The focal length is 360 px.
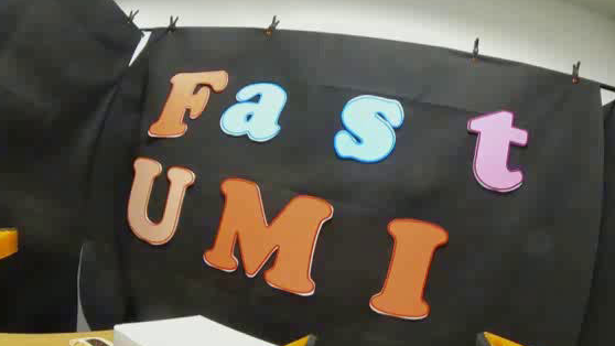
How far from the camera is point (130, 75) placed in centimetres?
132.0

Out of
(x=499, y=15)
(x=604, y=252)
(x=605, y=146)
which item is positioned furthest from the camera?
(x=499, y=15)

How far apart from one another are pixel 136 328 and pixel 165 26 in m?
1.45

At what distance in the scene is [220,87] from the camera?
1.19m

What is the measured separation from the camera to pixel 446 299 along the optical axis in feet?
2.55

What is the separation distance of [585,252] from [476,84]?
0.66 meters

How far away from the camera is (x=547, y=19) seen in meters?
1.55

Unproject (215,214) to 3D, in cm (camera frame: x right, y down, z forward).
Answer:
(-28.4, 13.6, 103.0)

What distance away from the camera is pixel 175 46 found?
4.469 feet

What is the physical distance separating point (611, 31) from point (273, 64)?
211.5cm

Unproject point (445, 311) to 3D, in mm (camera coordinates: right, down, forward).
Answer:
(330, 399, 766)

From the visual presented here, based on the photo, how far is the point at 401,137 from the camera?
3.125ft

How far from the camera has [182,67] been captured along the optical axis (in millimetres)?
1294

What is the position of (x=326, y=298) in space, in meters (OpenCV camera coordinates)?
(0.037, 0.369, 0.866)

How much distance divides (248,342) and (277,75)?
0.91 m

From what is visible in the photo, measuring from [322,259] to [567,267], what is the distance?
2.161ft

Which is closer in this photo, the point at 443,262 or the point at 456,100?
the point at 443,262

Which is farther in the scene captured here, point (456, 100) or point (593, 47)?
point (593, 47)

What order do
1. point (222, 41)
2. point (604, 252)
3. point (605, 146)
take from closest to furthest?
point (604, 252), point (605, 146), point (222, 41)

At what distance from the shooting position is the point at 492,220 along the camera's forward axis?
0.81 m

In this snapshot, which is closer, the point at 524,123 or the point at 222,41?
the point at 524,123

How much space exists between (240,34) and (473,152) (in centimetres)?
100.8

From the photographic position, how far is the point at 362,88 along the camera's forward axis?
1046mm
